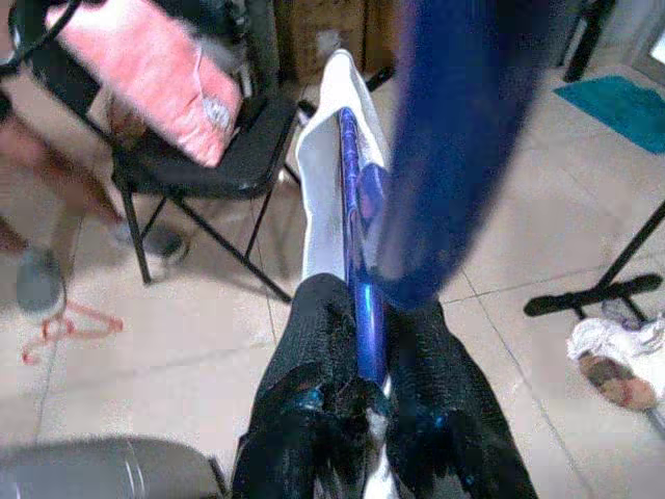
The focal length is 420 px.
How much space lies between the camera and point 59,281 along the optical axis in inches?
46.71

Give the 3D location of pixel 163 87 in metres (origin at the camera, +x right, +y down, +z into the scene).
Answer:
(-0.331, -0.306, 0.805)

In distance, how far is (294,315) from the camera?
7.9cm

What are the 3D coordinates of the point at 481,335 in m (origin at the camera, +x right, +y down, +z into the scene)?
(0.358, 0.217, 1.017)

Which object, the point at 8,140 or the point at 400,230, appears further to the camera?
the point at 8,140

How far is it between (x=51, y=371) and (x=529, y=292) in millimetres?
1222

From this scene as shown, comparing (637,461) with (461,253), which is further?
(637,461)

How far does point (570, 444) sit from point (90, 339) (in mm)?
1156

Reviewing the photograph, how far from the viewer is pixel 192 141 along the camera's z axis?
869 mm

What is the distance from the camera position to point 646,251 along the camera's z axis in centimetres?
113.8

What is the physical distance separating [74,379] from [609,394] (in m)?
1.23

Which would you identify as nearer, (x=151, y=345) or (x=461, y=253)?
(x=461, y=253)

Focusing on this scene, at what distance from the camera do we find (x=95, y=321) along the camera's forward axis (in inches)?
44.19

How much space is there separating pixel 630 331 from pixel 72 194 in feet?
4.54

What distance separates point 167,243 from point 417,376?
1.26 meters

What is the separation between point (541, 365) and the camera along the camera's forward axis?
95.8cm

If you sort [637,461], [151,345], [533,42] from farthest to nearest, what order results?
[151,345] > [637,461] > [533,42]

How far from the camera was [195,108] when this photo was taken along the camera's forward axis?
0.85 metres

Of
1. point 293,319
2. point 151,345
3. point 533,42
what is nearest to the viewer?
point 533,42

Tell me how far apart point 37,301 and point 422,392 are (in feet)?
4.41

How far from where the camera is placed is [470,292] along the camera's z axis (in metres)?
1.10

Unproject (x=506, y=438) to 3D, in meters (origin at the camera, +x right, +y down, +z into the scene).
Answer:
(0.025, 0.028, 0.062)

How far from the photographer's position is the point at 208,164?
906 mm
